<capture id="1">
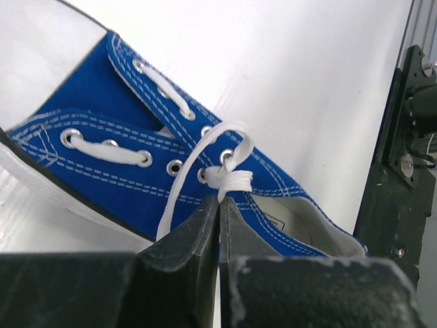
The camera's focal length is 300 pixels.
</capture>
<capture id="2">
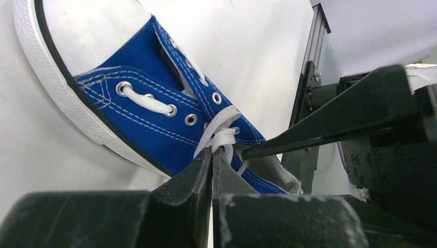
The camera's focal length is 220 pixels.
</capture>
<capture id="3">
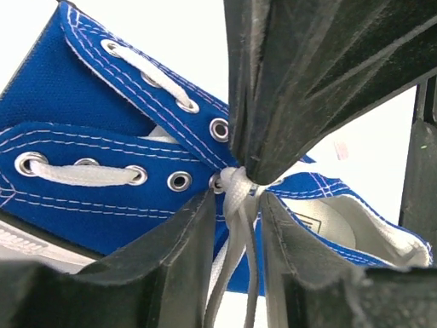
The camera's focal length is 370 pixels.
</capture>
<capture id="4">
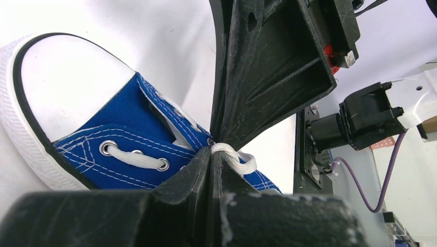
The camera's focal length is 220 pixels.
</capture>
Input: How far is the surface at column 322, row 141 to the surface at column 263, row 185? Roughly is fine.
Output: approximately 29 cm
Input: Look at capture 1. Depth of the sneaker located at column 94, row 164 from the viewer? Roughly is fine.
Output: approximately 15 cm
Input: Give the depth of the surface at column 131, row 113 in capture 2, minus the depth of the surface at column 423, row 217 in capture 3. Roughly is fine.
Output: -17 cm
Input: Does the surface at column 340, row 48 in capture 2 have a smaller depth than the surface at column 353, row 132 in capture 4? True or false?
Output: false
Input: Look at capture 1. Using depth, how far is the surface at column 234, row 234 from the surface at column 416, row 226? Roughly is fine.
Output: approximately 37 cm
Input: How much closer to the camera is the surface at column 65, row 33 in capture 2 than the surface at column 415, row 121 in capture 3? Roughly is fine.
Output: 20 cm
